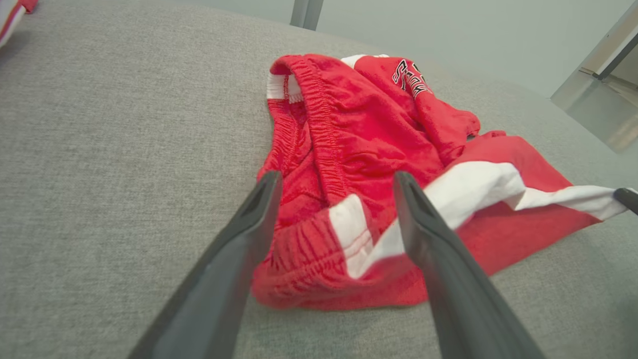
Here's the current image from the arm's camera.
**Depth reading at the garment located at column 357, row 156?**
7.3 inches

**Is the point at column 179, row 24 nearer than 25 inches to the camera or not? Return a boolean.**
true

**I need to know: is the point at column 22, row 43 over 3 inches from the camera? Return a boolean.**
true

